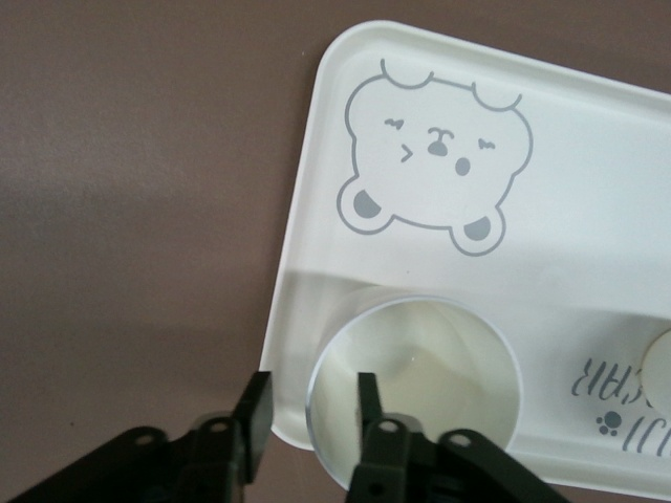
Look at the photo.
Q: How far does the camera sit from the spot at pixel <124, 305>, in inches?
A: Looks like 8.3 inches.
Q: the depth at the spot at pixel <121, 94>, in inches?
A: It's roughly 7.9 inches from the lens.
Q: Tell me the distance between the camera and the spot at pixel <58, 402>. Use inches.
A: The depth is 8.4 inches.
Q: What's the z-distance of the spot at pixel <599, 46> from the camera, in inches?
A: Maybe 8.7 inches.
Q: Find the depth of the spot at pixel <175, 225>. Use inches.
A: Maybe 8.2 inches.
